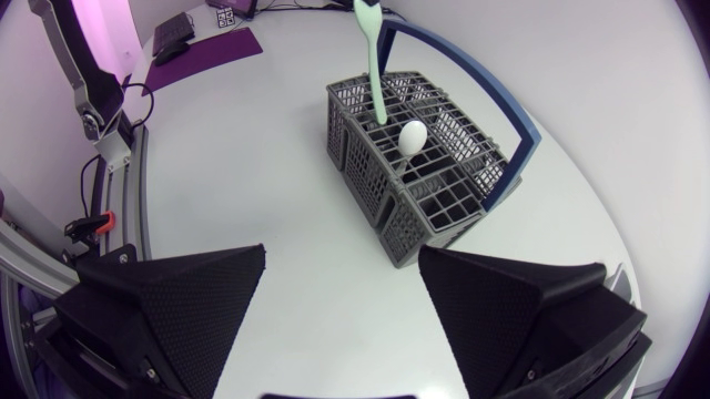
[request] Camera distance of pixel 348,353?
[reply] 9.3 inches.
[request] Find the depth of pixel 295,369.
[reply] 8.7 inches.
[request] How much more distant from the viewpoint is pixel 210,163 than pixel 381,222?
[reply] 2.6 inches.
[request] If I drew a straight line from pixel 295,369 to pixel 210,163, how long would it be?
[reply] 12.7 inches.
[request] Is the gap between the camera and pixel 315,345 smaller than 7 inches?
[reply] No.
[request] What's the 3D distance pixel 404,214 to pixel 428,370?
[reply] 7.6 inches.
[request] What's the distance from my viewpoint to pixel 428,370?
[reply] 8.8 inches.
